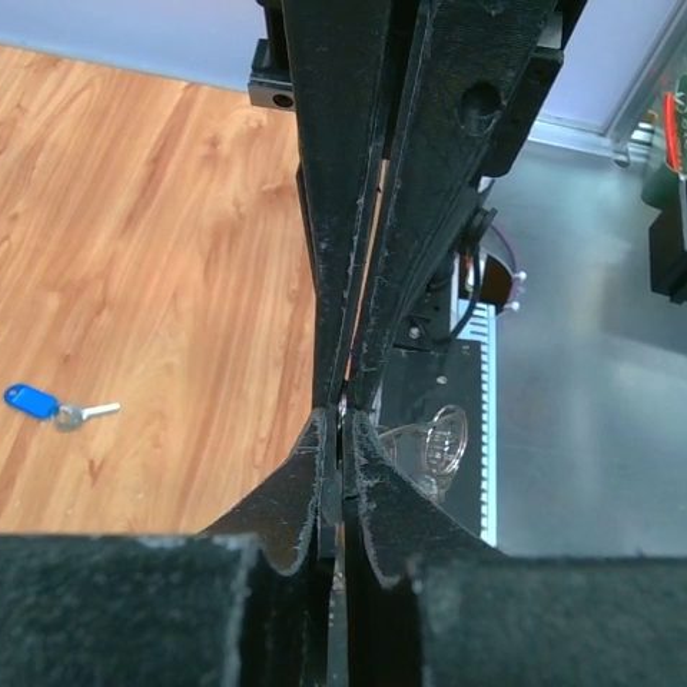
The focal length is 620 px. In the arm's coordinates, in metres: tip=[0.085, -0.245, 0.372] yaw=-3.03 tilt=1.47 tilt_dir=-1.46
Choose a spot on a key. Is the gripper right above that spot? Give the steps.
Key: pixel (69, 418)
Spot straight below the gripper: (291, 645)
Gap right in the picture ≈ -0.197 m
Gap up in the picture ≈ 0.167 m
Picture right, in the arm's axes = (cos(yaw), sin(yaw)) = (cos(-3.03), sin(-3.03)) = (-0.994, -0.111)
Picture up, in the arm's axes = (-sin(yaw), cos(yaw)) = (0.111, -0.994)
Move = gap right × picture right + gap up × picture up = -0.197 × (-0.994, -0.111) + 0.167 × (0.111, -0.994) = (0.214, -0.144) m
Target = tip + move = (0.085, -0.245) + (0.214, -0.144) = (0.299, -0.389) m
Distance to move = √(0.214² + (-0.144)²) = 0.258 m
Lined up (within 0.02 m)? 0.258 ≥ 0.02, so no
